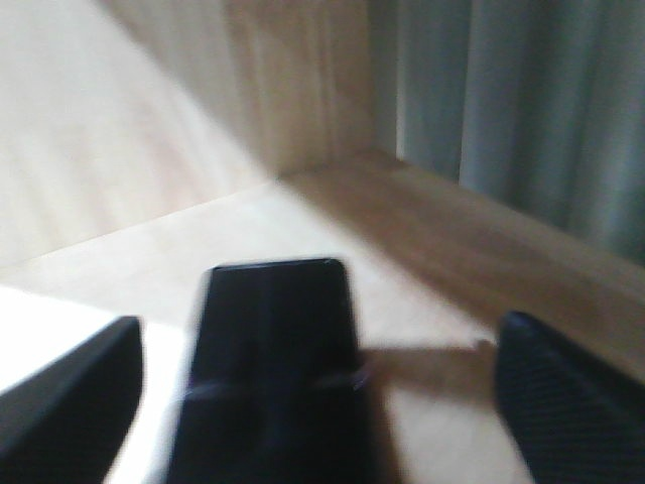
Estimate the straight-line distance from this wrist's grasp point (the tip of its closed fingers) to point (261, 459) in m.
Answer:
0.03

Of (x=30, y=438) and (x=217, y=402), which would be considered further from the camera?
(x=217, y=402)

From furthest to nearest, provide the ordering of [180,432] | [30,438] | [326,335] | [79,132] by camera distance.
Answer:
[79,132], [326,335], [180,432], [30,438]

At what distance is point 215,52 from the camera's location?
312 millimetres

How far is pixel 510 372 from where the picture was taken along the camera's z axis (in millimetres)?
115

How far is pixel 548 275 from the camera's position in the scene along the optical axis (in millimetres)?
238

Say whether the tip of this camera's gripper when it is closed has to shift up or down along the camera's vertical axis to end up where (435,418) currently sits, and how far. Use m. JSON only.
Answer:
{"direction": "down", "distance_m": 0.036}

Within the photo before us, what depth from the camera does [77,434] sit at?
0.295ft

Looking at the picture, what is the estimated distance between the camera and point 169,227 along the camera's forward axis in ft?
0.99

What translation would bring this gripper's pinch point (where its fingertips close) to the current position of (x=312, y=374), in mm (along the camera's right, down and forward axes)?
(-3, 15, 32)

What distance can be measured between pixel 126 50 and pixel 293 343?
0.21m

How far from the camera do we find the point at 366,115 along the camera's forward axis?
0.38 m

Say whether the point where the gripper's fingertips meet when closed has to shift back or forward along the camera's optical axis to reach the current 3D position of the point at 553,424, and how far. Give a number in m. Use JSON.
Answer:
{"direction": "back", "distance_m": 0.022}

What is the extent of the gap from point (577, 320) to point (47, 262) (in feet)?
0.88

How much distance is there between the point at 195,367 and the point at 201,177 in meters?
0.18

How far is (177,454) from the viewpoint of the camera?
129mm

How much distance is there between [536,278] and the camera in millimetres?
238

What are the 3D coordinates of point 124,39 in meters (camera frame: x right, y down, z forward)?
(-0.112, -0.104, 0.282)

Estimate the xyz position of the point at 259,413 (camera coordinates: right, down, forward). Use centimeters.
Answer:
(-1.8, 5.2, 13.9)

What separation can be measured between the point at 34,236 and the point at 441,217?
9.02 inches

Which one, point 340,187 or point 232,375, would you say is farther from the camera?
point 340,187

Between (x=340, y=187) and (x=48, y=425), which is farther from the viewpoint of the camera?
(x=340, y=187)

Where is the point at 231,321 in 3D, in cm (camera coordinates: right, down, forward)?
(-3.2, 3.3, 17.1)

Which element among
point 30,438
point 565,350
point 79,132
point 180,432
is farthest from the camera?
point 79,132

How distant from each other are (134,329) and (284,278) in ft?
0.26

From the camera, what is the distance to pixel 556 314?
0.707ft

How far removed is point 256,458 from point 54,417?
2.34 inches
